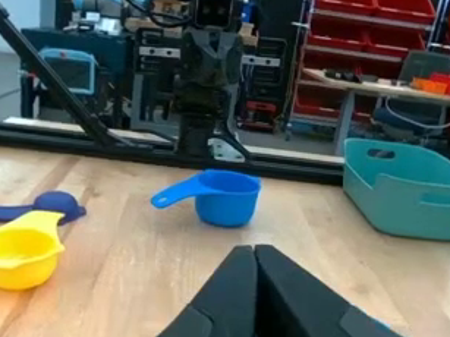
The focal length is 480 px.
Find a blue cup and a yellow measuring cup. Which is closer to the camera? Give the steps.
Blue cup: at (226, 189), depth ≈ 59.1 cm
Yellow measuring cup: at (21, 246), depth ≈ 42.5 cm
Depths: 42.5 < 59.1
Closer to the camera: yellow measuring cup
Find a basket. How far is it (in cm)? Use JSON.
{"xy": [415, 194], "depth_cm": 56.6}
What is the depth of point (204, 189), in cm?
53.7
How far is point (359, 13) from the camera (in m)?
3.825
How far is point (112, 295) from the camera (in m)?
0.403
